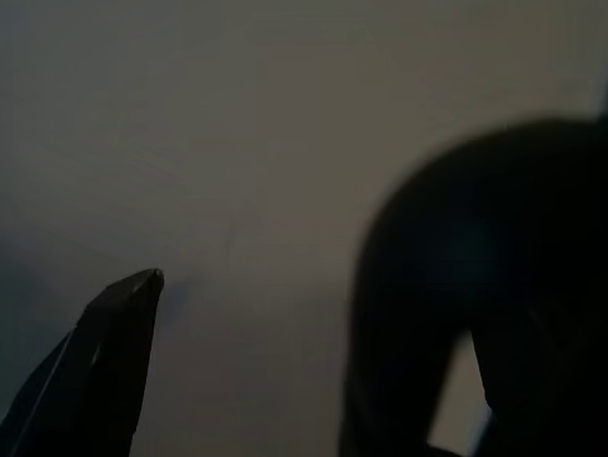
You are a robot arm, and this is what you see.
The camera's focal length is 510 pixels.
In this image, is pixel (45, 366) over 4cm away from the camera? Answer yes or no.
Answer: yes
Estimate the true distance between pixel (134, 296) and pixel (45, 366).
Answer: The distance is about 2.1cm.
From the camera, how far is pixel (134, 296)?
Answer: Looks like 9.7cm.
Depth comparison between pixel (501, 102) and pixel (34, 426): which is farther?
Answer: That would be pixel (501, 102).
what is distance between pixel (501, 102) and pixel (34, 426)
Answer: Around 16.5cm, point to point.
